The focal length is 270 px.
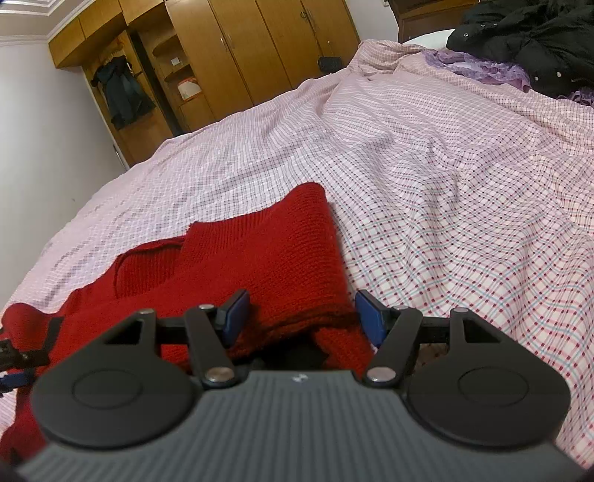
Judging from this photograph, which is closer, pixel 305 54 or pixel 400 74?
pixel 400 74

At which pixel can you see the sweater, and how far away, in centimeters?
(282,266), 17.1 centimeters

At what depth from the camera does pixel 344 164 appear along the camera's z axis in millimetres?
309

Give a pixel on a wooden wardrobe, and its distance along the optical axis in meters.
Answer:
(260, 48), 2.143 meters

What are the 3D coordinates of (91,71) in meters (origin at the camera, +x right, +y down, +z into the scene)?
(-2.556, -1.940, 2.215)

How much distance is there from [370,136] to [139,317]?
0.395 metres

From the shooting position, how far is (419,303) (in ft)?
0.455

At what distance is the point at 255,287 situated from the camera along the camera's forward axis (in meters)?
0.166

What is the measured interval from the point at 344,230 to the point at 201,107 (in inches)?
107.65

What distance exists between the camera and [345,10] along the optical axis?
79.98 inches

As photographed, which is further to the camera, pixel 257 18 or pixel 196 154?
pixel 257 18

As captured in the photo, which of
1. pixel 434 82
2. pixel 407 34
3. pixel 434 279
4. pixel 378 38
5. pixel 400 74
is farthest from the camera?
pixel 378 38

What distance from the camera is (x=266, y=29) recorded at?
6.758ft

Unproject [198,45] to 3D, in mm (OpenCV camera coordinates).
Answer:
(-955, -1729, 2037)

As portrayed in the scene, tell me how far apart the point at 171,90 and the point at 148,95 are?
26.6 centimetres

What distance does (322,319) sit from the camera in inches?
5.16

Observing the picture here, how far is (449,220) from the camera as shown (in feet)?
0.633

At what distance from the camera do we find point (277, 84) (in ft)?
7.680
